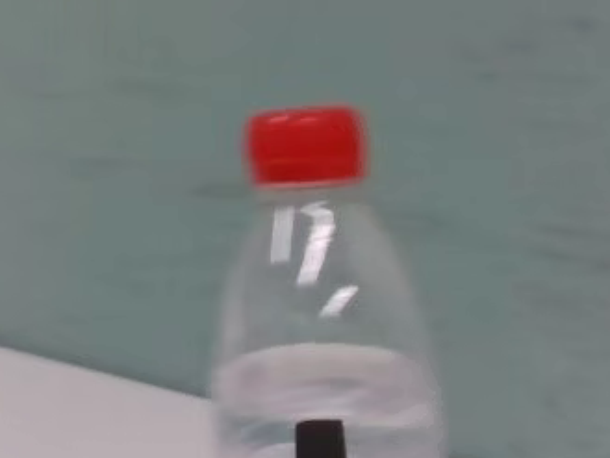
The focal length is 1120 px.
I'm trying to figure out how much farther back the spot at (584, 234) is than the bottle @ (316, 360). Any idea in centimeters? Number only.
27.6
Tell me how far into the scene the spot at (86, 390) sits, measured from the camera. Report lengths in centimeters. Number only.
79.1
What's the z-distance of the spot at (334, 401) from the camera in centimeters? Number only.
28.5
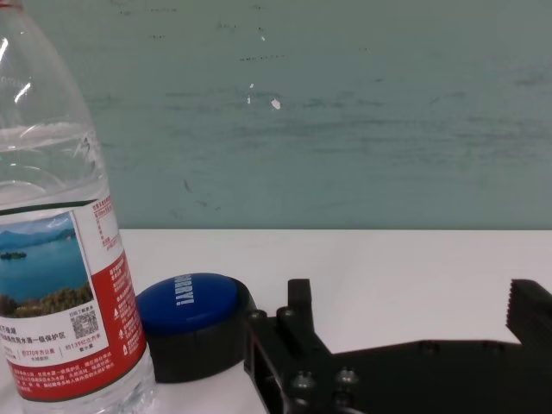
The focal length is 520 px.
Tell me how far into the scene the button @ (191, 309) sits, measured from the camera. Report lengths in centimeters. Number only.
30.4
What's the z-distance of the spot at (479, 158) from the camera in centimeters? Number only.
45.1
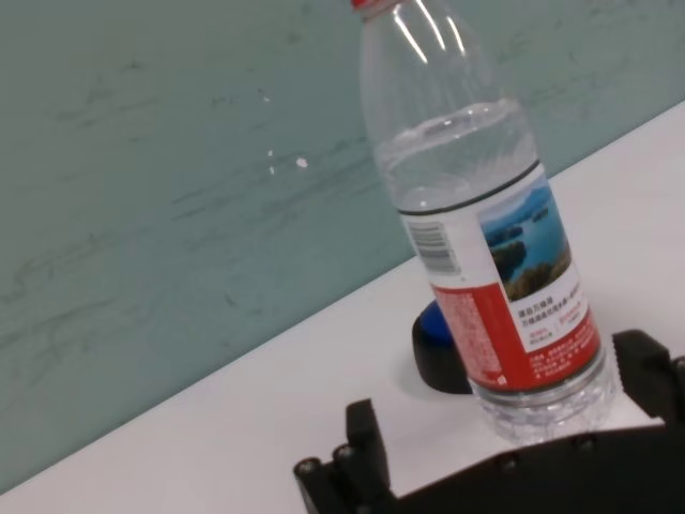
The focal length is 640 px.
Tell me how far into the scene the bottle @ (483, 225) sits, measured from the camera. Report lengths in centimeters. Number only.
25.3
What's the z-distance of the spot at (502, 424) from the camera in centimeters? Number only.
30.0
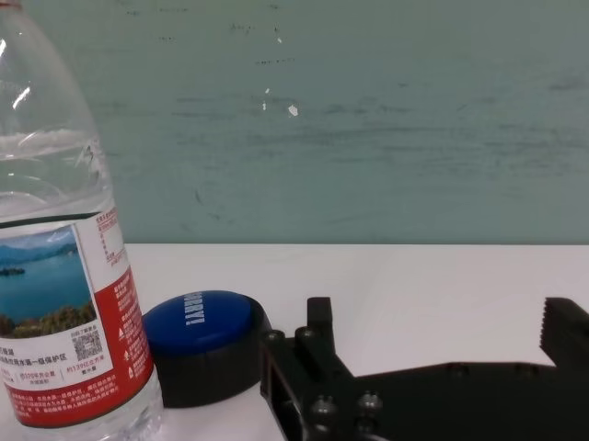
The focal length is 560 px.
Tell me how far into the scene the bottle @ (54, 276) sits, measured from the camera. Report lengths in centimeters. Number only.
21.6
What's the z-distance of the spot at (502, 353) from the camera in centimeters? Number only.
32.1
